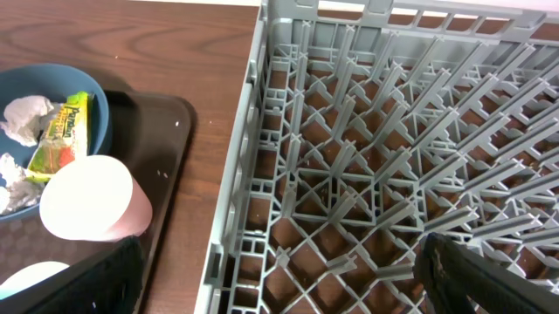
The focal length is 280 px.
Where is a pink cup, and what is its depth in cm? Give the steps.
Location: (96, 205)
Endpoints: (95, 155), (95, 240)
Size in the image = 240 - 155 = 85 px
Physical size ≈ 7.6 cm
Distance from the camera = focal length * physical size / size in the image = 280 * 7.6 / 85 = 25.0 cm
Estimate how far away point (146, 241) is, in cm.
31.1
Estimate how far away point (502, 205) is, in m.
0.319
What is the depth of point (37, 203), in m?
0.300
